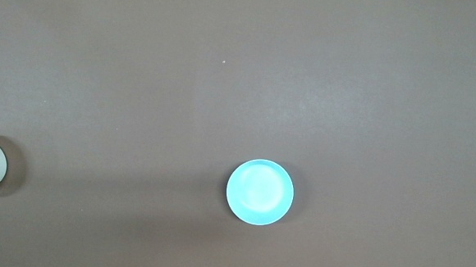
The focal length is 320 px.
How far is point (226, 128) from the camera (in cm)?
60.4
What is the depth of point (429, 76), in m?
0.584
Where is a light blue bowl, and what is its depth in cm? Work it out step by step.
Location: (260, 190)
Endpoints: (226, 192), (293, 192)
Span in the image = 293 - 226 = 67 px
Real span ≈ 12.3 cm
Depth = focal length × real span / span in the image = 320 × 12.3 / 67 = 58.7 cm
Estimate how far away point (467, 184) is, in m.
0.610
